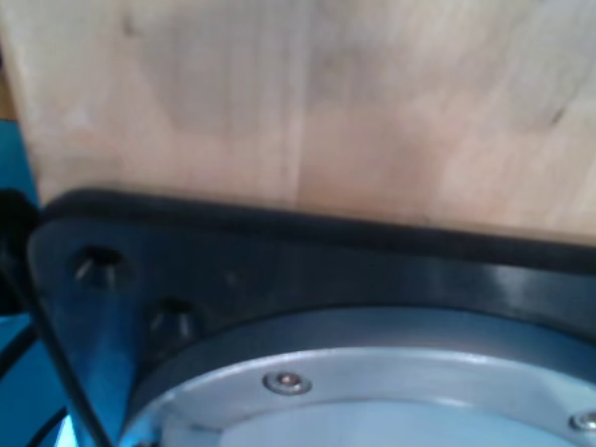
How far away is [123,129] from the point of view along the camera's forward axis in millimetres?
121

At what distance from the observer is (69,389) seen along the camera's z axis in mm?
140

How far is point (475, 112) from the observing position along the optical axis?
0.375 ft

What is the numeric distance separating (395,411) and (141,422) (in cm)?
4.9

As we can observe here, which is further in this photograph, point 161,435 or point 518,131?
point 161,435

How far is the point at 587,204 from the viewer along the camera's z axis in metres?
0.125

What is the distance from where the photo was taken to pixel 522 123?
11.5cm

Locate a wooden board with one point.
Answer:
(365,55)

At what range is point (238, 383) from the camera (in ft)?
0.467

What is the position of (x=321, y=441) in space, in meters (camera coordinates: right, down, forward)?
(0.004, 0.036, 0.135)

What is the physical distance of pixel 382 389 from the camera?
139 millimetres

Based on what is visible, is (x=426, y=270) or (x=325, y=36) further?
(x=426, y=270)

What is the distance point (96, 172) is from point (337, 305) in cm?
4.5

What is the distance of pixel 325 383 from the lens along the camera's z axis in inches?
5.50

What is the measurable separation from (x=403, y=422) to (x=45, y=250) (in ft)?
0.218

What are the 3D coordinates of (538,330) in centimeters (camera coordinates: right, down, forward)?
(3.9, 1.7, 13.3)

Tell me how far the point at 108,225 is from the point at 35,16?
0.035 meters

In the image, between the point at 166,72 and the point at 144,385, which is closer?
the point at 166,72
